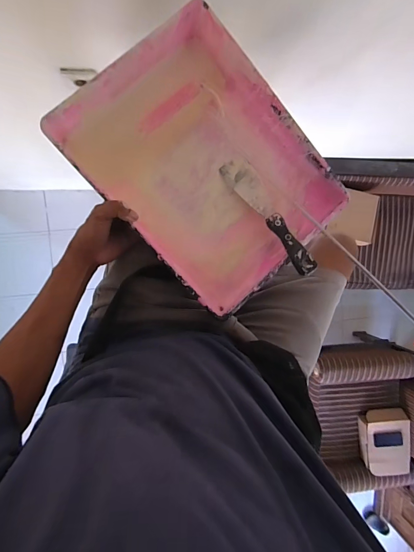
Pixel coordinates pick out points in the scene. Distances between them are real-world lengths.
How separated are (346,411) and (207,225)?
2.100 m

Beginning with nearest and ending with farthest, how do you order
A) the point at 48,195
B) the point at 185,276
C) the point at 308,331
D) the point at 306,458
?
1. the point at 306,458
2. the point at 185,276
3. the point at 308,331
4. the point at 48,195

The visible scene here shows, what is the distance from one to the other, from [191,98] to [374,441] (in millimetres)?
2370

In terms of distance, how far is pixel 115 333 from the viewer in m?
0.443

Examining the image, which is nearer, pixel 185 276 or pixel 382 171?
pixel 185 276

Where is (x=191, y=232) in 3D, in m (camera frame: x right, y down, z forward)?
(-0.023, -0.065, 0.494)

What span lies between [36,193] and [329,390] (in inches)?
94.16

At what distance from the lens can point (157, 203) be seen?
485 mm

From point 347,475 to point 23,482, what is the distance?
2503 millimetres

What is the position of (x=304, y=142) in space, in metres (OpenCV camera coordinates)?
(0.145, -0.198, 0.489)

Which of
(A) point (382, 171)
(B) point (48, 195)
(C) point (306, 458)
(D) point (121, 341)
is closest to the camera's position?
(C) point (306, 458)

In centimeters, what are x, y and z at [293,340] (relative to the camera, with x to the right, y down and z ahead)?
(14.2, 10.6, 53.7)

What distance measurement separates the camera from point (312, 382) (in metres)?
2.037

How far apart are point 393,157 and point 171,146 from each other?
1.509 meters

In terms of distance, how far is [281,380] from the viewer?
1.473 feet

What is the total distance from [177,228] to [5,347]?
0.267m

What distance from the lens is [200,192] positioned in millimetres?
497

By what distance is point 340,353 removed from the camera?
6.614 ft

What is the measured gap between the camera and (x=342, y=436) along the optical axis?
2.148 m

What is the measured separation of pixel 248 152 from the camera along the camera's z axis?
0.508 meters

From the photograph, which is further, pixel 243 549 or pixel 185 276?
pixel 185 276

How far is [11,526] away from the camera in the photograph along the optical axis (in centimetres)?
17.3

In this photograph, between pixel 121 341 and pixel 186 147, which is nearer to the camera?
pixel 121 341
